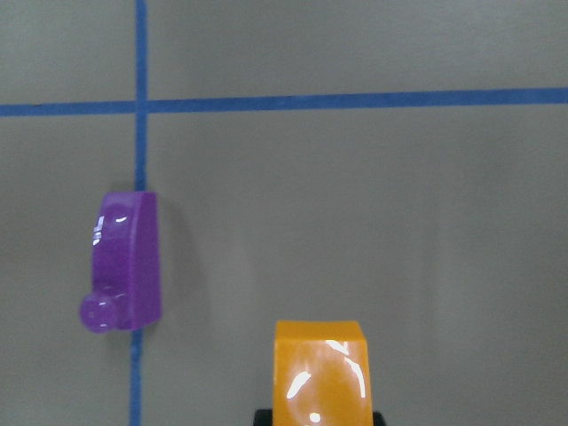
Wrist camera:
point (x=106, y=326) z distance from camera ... 0.265 m
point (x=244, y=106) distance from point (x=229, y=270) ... 0.119 m
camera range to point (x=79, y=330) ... 0.324 m
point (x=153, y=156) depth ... 0.311 m
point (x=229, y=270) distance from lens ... 0.299 m
